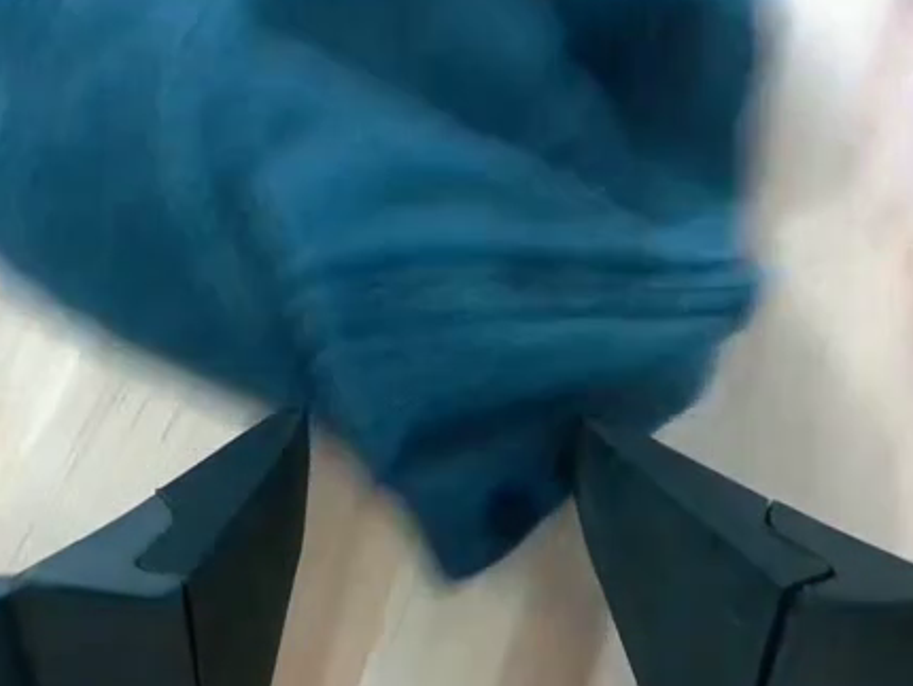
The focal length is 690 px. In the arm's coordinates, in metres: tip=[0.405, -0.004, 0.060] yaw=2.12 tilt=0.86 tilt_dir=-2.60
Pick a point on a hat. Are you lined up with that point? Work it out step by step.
Hat: at (340, 236)
Where the gripper would land, going straight down: (449, 457)
Gap right in the image ≈ -0.019 m
Gap up in the image ≈ 0.035 m
Image right, in the arm's axes = (cos(yaw), sin(yaw)) = (cos(2.12), sin(2.12)) = (-0.522, 0.853)
Image up, in the arm's axes = (-sin(yaw), cos(yaw)) = (-0.853, -0.522)
Move = gap right * image right + gap up * image up = -0.019 * (-0.522, 0.853) + 0.035 * (-0.853, -0.522) = (-0.020, -0.034) m
Target = tip + move = (0.405, -0.004) + (-0.020, -0.034) = (0.385, -0.038) m
Length of the move = sqrt((-0.020)^2 + (-0.034)^2) = 0.039 m
Lined up (within 0.02 m)? 0.039 >= 0.02, so no
